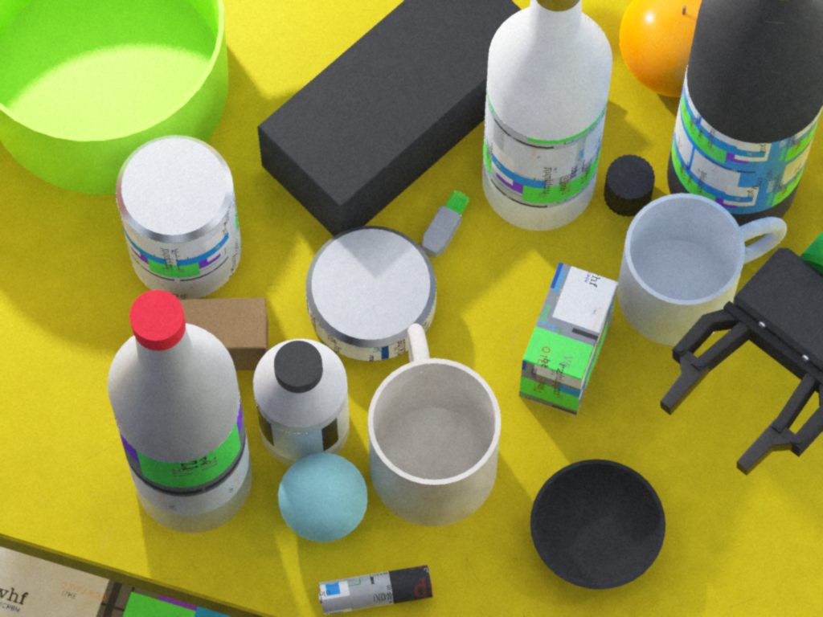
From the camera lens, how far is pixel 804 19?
5.816 ft

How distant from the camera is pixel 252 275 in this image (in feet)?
6.594

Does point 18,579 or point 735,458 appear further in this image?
point 18,579

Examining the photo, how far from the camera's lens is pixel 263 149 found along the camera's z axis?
2.004 meters

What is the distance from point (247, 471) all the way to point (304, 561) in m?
0.069

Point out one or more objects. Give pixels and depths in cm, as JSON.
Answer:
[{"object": "cap", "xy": [628, 185], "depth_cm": 199.9}, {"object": "bottle", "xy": [301, 400], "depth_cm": 187.2}]

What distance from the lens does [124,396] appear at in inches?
69.43

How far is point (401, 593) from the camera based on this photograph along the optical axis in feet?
6.283

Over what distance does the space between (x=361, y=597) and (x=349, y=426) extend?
11.9 cm

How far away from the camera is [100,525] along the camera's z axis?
1950 mm

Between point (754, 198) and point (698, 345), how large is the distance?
0.143 meters

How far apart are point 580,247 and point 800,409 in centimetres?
23.9

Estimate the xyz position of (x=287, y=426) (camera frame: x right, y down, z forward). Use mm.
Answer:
(-77, 73, 1885)

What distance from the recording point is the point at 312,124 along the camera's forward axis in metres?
1.975

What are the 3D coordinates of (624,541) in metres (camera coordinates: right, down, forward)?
(0.136, 0.149, 1.942)

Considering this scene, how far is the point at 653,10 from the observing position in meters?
2.001

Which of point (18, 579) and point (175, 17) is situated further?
point (18, 579)

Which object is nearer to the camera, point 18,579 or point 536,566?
point 536,566
